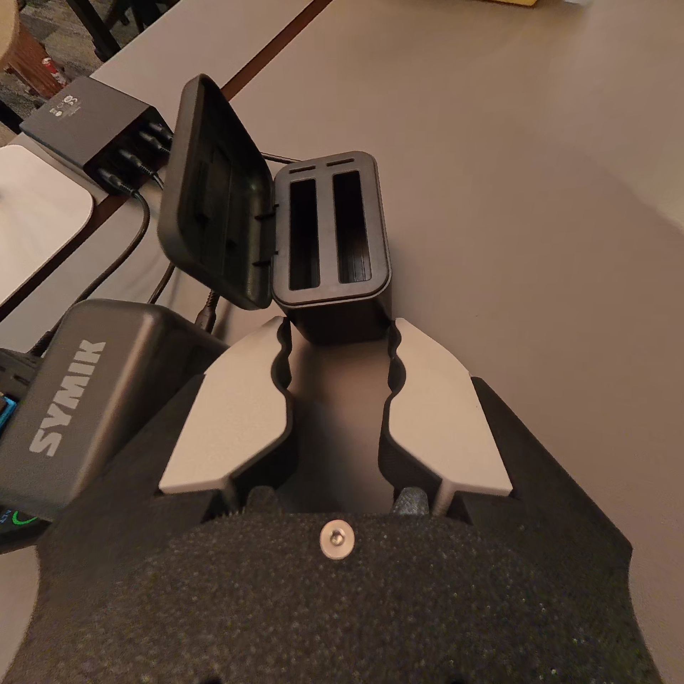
**depth of the spot at pixel (232, 247)
a: 33 millimetres
b: 49 millimetres
c: 104 millimetres
d: 71 millimetres**
c

**Distance of the black power hub at (92, 125) from the lens?
a: 210 millimetres
b: 39 millimetres
c: 68 millimetres
d: 120 millimetres**
a

**If you stretched a string from the spot at pixel (35, 249) straight to the black power hub at (92, 125), how long would it be?
a: 203 millimetres
b: 100 millimetres**
b

